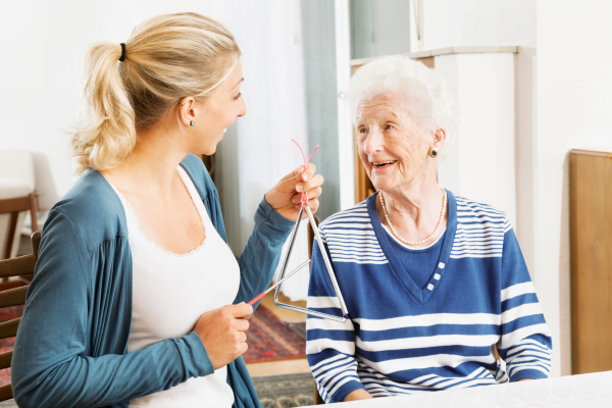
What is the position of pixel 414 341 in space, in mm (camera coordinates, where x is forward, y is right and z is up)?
(1280, 244, -308)

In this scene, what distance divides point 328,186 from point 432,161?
2391mm

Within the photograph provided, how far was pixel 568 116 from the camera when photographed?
2111 millimetres

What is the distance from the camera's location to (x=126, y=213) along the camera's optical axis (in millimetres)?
1069

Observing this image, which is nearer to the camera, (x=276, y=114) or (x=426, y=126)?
(x=426, y=126)

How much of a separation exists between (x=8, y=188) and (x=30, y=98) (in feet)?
2.12

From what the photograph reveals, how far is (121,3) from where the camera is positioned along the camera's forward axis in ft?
14.1

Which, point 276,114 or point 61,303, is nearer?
point 61,303

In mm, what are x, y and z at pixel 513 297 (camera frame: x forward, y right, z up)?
(1324, 481, -216)

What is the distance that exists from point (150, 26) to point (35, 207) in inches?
133

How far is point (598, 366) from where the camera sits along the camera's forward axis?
6.79 feet

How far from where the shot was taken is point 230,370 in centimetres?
126

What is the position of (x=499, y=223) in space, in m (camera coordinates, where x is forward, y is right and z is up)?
(1.37, 0.46, -0.05)

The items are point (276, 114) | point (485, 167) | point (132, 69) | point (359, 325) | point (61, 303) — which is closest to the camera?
point (61, 303)

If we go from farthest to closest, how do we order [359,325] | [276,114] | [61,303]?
[276,114] > [359,325] > [61,303]

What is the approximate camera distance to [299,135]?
3709 mm

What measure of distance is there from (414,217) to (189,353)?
656 mm

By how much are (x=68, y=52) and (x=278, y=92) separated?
1546mm

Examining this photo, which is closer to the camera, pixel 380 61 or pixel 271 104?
pixel 380 61

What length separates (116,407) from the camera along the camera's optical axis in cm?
104

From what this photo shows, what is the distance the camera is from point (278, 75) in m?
3.84

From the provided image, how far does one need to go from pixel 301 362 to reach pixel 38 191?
2397 mm

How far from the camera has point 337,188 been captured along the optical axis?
374cm
